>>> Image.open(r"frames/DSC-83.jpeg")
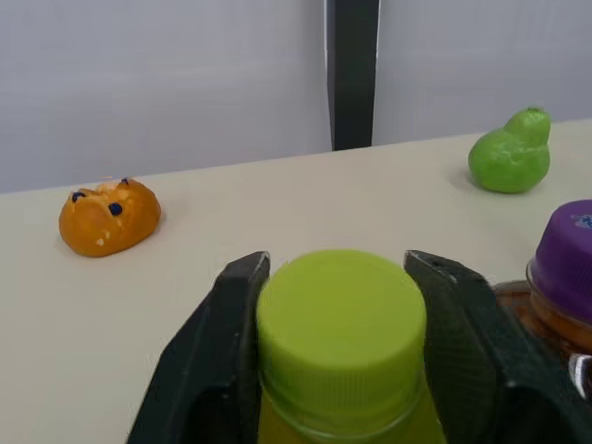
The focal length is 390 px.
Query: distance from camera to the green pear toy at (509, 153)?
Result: Looks like 38.0 cm.
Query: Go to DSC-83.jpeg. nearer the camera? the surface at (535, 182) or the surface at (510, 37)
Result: It looks like the surface at (535, 182) is nearer.
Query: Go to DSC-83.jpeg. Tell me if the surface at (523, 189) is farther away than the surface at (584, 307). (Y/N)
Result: Y
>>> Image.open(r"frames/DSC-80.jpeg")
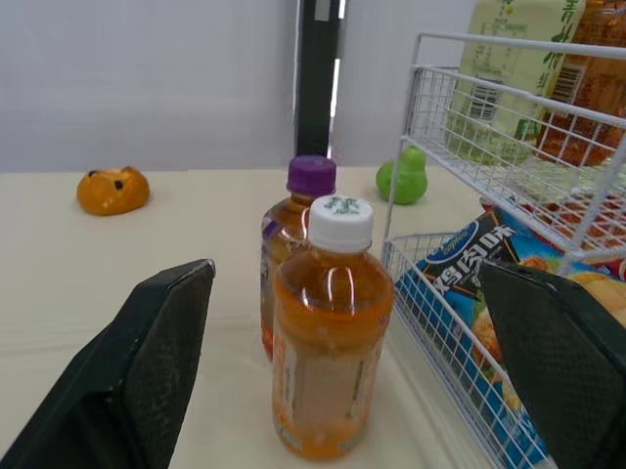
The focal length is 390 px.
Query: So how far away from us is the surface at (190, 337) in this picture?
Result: Roughly 8.2 cm.
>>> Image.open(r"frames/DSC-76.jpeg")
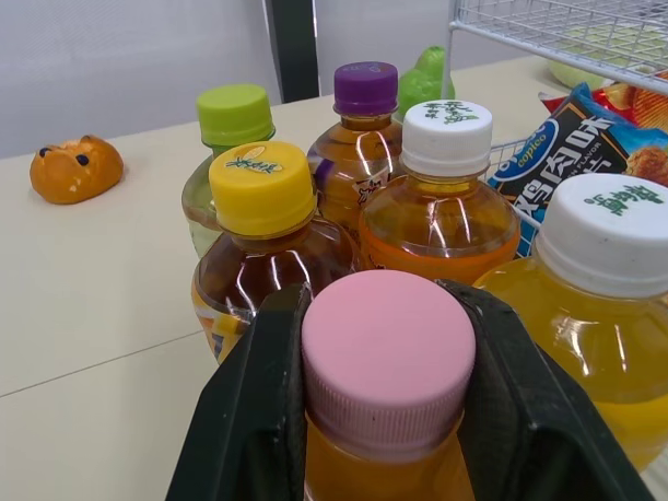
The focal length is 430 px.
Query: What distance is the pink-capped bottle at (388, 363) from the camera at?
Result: Roughly 7.1 cm from the viewpoint.
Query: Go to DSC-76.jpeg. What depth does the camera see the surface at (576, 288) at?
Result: About 9.6 cm from the camera.
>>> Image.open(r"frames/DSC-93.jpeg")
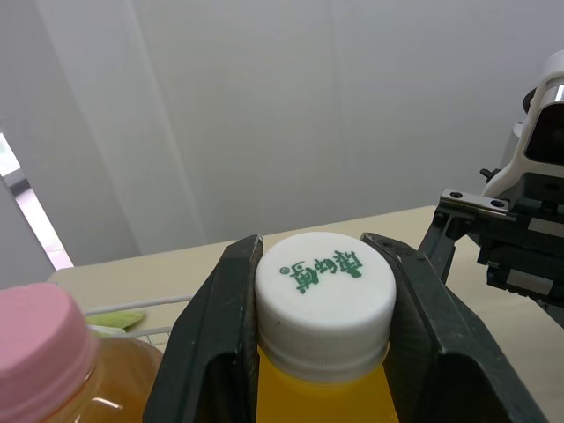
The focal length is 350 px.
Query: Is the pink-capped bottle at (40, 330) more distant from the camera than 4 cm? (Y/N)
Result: Y
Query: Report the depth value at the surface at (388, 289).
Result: Its depth is about 7.2 cm.
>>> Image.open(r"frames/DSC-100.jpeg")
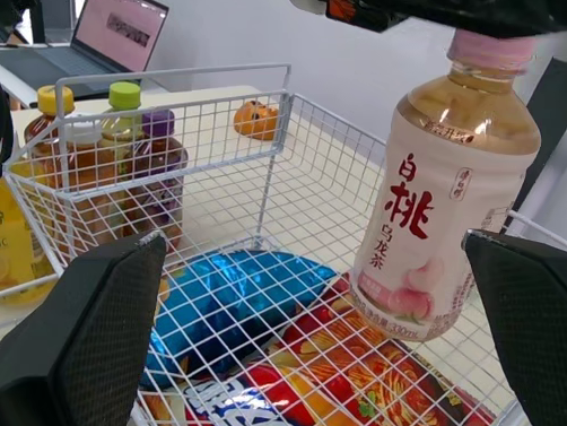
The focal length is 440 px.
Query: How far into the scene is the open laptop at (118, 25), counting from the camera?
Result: 112.5 cm, roughly.
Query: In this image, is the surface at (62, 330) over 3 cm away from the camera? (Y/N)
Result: Y
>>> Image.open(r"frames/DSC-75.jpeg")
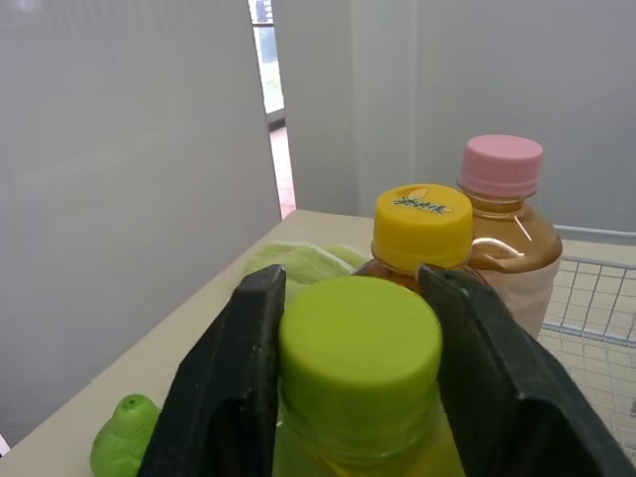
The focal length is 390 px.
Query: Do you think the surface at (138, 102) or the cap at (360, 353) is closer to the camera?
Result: The cap at (360, 353) is the nearer one.
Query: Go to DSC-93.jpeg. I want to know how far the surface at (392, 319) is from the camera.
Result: The surface at (392, 319) sits about 7.4 cm away.
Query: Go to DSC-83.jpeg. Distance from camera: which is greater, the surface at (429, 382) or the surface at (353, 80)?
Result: The surface at (353, 80) is the farther one.
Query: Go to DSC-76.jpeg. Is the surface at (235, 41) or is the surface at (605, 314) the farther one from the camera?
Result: The surface at (235, 41).
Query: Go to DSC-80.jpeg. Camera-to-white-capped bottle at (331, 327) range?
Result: The depth is 17.9 cm.
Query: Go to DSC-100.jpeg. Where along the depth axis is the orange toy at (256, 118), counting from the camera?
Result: It's roughly 70.7 cm from the lens.
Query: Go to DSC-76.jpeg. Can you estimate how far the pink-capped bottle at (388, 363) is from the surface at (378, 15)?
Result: Straight line: 81.2 cm.
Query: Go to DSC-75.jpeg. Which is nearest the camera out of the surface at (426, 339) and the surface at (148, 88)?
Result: The surface at (426, 339) is closest.
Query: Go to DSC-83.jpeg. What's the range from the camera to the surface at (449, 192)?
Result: It's 41.3 cm away.
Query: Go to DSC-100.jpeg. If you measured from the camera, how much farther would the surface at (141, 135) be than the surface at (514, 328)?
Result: Roughly 30.5 cm farther from the camera.
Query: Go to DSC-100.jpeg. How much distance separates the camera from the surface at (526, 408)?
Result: The surface at (526, 408) sits about 8.0 cm away.
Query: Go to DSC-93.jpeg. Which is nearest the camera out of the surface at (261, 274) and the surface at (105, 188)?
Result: The surface at (261, 274) is closest.
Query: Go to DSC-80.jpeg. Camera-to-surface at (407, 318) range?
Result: I'd say 34.5 cm.
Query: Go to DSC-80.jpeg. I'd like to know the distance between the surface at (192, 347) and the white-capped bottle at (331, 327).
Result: roughly 10.3 cm
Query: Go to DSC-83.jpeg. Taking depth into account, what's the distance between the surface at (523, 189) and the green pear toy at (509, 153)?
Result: Just about 4.3 cm.
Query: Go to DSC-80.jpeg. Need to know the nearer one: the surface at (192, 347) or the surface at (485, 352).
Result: The surface at (192, 347) is closer to the camera.
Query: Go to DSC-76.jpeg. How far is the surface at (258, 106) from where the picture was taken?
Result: 17.1 cm.
